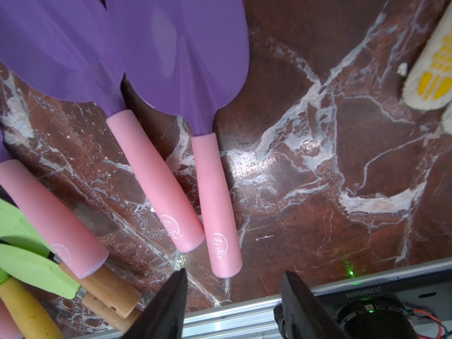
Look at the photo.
Calculate the tool-frame translation, excluding approach, that aligns the gripper with the pink handle seen at x=159, y=184. Answer in a sentence.
The in-plane displacement between the gripper axis and the pink handle seen at x=159, y=184 amounts to 5.3 cm to the left and 2.0 cm up.
In the gripper's frame, what is the left/right and up/down move toward the purple shovel seen at x=183, y=40? Answer in a sentence.
The in-plane displacement between the gripper axis and the purple shovel seen at x=183, y=40 amounts to 2.9 cm to the left and 10.1 cm up.
how far forward must the claw go to be level with the pink handle seen at x=159, y=184
Answer in a sentence.
Projected onto the approach axis, the distance from the fingertips to the pink handle seen at x=159, y=184 comes to 5.3 cm.
